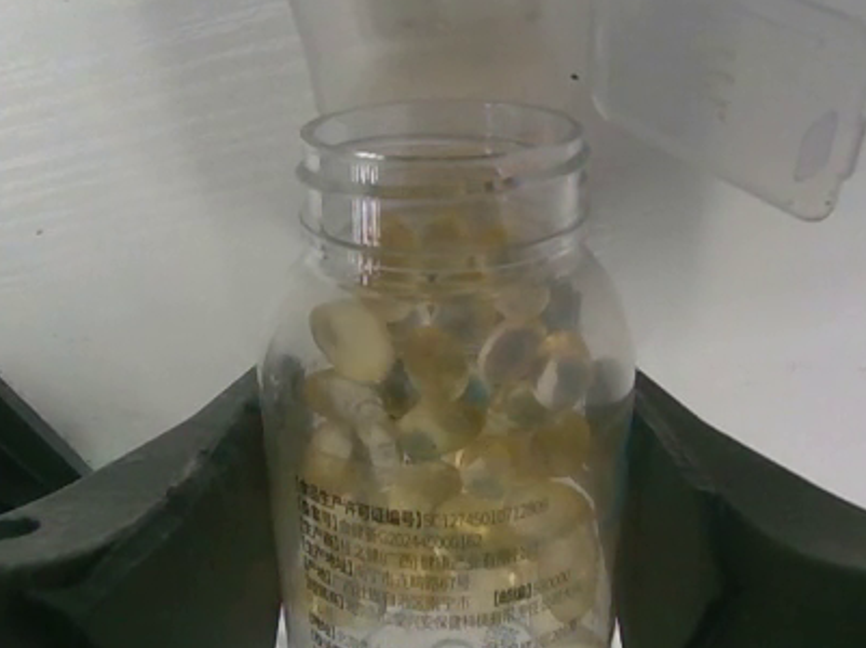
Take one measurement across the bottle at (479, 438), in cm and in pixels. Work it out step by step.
Real size ≈ 4.7 cm
Edge pixels: (266, 438), (625, 438)
Size in the image = 625 - 266 = 359 px
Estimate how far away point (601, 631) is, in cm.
11.6
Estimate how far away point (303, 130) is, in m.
0.15
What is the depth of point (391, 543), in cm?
10.0
